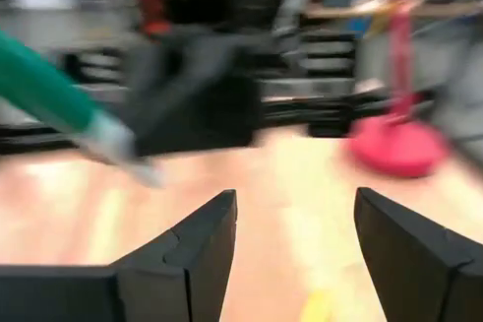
- finger-to-held marker near [30, 80] gap: 8.3 cm
